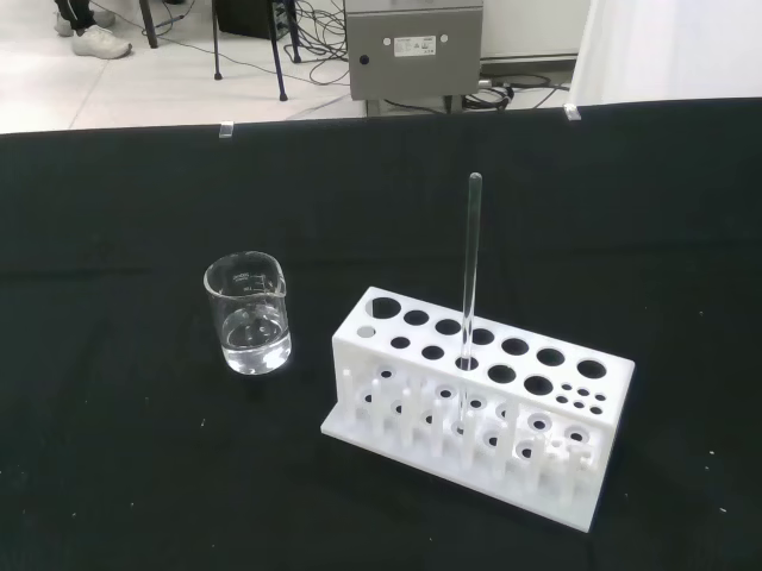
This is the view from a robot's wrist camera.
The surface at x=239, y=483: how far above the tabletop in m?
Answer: 0.000 metres.
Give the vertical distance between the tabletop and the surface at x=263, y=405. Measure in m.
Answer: 0.000 metres.
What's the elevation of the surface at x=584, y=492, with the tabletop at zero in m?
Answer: 0.015 metres.
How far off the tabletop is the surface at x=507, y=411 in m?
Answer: 0.065 metres.
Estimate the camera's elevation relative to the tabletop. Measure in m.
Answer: 0.499 metres.
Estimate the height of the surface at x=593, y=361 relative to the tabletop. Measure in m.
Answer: 0.089 metres.
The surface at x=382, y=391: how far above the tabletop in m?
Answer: 0.031 metres.
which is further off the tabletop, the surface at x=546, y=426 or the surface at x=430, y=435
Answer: The surface at x=546, y=426.
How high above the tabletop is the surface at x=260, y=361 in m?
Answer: 0.017 metres.
